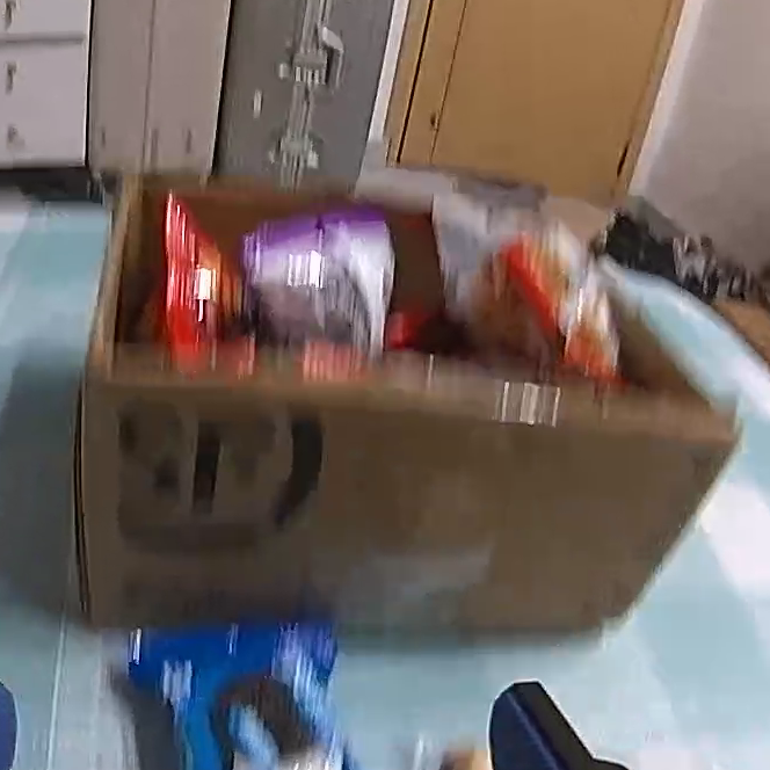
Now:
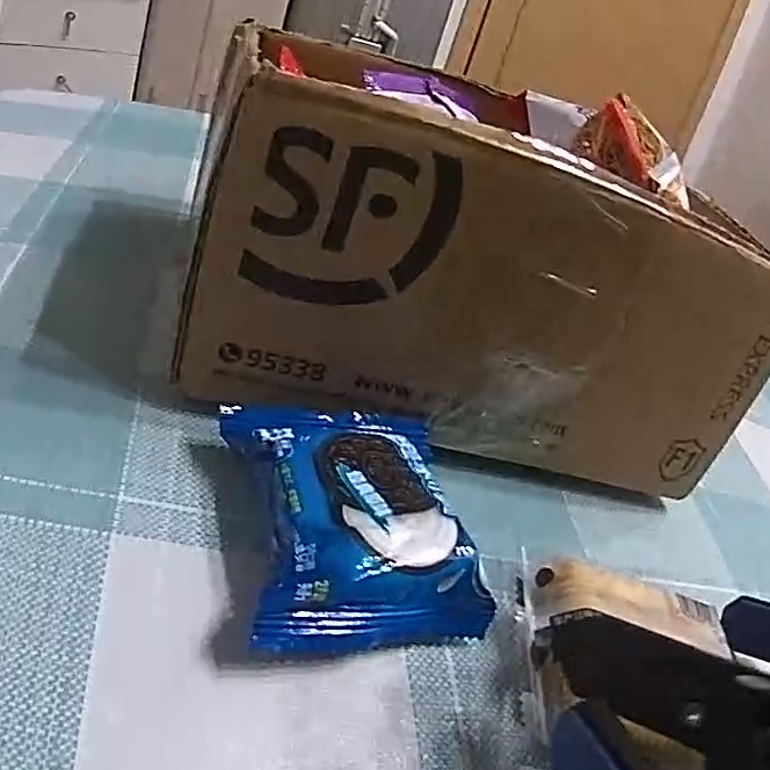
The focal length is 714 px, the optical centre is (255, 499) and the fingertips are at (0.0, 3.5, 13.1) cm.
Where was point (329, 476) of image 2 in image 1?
[221, 730]
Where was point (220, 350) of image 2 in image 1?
[123, 589]
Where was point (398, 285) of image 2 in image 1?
[276, 523]
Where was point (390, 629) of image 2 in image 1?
out of view
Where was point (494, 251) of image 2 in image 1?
[369, 478]
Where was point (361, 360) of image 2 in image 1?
[257, 581]
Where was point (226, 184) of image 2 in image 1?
[91, 462]
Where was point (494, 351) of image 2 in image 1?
[389, 555]
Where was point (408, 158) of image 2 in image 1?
[261, 420]
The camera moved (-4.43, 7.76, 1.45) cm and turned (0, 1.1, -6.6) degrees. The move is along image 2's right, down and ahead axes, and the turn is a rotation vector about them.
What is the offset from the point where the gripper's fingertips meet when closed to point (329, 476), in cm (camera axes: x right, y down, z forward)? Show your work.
Same point in image 1: (221, 730)
Lens distortion: small
Corrected for the turn = (221, 730) rotated by (0, -1.1, 6.6) degrees = (181, 724)
Parallax in y = 724 - 476 = 248 px
Pixels from centre = 724 - 499 = 225 px
Depth = (focal length * move down - pixels from centre * move ahead) / parallax = (714 * 7.76 - 225 * 1.45) / 248 = (5540.64 - 326.25) / 248 = 5214.39 / 248 = 21.0 cm
Right of the camera = (x - centre x) * depth / focal length = (329 - 255) * 21.0 / 714 = 2.2 cm
Down from the camera = (y - centre y) * depth / focal length = (476 - 499) * 21.0 / 714 = -0.7 cm
Offset = (right, down, depth) - fingertips = (2.2, -0.7, 21.0) - (0.0, 3.5, 13.1) = (2.2, -4.2, 7.9) cm
Between the fingers? no
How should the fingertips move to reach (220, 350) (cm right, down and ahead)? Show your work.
Same point in image 1: (123, 589)
Lens distortion: small
Corrected for the turn = (123, 589) rotated by (0, -1.1, 6.6) degrees = (99, 573)
Parallax in y = 573 - 350 = 223 px
Pixels from centre = 573 - 499 = 74 px
Depth = (focal length * move down - pixels from centre * move ahead) / parallax = (714 * 7.76 - 74 * 1.45) / 223 = (5540.64 - 107.3) / 223 = 5433.34 / 223 = 24.4 cm
Right of the camera = (x - centre x) * depth / focal length = (220 - 255) * 24.4 / 714 = -1.2 cm
Down from the camera = (y - centre y) * depth / focal length = (350 - 499) * 24.4 / 714 = -5.1 cm
Offset = (right, down, depth) - fingertips = (-1.2, -5.1, 24.4) - (0.0, 3.5, 13.1) = (-1.2, -8.6, 11.3) cm
Between the fingers? no
